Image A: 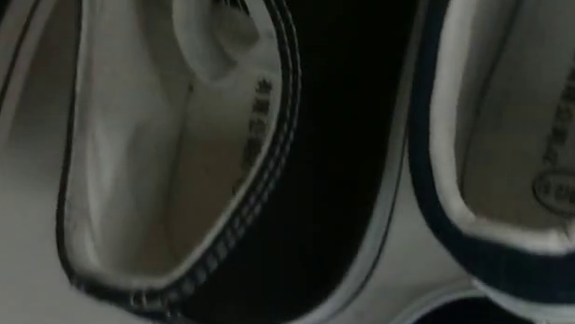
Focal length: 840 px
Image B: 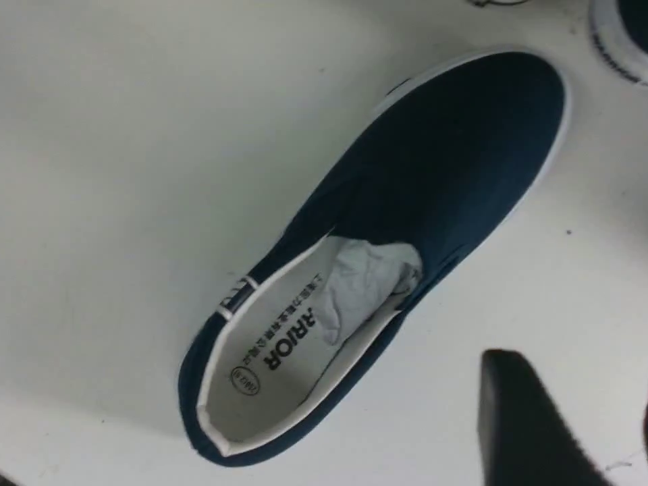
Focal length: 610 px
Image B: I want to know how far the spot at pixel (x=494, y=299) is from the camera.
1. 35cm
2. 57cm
1.
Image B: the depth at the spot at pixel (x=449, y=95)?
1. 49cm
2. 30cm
2.
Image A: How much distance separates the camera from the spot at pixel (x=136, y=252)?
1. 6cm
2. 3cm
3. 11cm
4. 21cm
4.
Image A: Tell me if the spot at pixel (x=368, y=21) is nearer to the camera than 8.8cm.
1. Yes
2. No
2.
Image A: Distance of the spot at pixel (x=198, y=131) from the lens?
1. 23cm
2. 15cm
1.
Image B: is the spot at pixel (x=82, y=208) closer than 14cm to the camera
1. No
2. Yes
1.
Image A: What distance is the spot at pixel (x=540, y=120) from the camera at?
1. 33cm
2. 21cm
2.
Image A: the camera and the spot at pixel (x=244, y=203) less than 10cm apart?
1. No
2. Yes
1.
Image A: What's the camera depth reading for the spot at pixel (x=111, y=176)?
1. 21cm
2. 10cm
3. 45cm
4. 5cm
1.
